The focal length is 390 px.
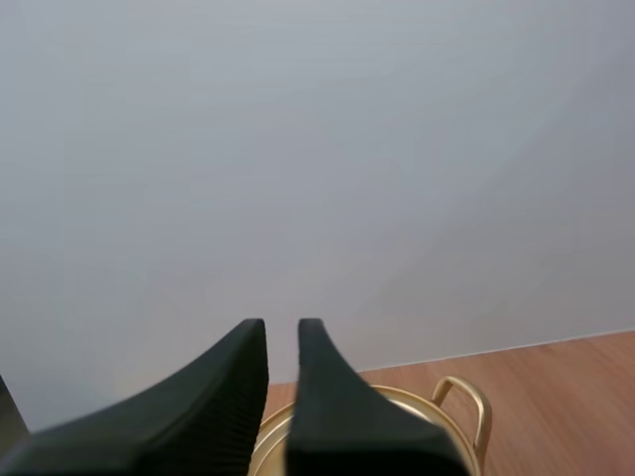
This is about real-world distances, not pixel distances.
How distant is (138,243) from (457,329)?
369mm

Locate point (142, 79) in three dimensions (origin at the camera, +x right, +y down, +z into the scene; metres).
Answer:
(-0.173, -0.150, 0.364)

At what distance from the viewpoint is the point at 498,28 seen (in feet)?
1.146

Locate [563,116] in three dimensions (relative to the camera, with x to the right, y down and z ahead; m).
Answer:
(0.231, -0.117, 0.371)

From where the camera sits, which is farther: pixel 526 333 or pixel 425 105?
pixel 526 333

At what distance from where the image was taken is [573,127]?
14.71 inches

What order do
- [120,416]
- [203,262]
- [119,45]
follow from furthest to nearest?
[203,262] > [119,45] > [120,416]

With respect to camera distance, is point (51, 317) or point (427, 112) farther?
point (51, 317)

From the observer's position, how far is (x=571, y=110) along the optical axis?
36.9 cm

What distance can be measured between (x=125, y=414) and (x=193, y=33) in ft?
1.216

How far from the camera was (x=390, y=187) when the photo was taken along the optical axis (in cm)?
39.5

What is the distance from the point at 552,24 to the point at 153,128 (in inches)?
15.24

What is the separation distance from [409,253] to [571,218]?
17.2 cm

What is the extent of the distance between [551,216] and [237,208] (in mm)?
327

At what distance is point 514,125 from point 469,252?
0.135 metres

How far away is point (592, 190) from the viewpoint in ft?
1.281

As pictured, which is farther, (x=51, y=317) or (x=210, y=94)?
(x=51, y=317)

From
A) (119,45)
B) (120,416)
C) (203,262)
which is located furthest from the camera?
(203,262)

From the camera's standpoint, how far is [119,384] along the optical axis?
1.563 ft

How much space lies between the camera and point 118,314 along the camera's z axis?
1.462ft

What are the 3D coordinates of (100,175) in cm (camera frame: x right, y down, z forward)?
(-23.0, -6.4, 39.3)

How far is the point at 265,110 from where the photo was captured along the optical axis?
0.373 metres

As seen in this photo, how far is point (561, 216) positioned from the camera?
399mm
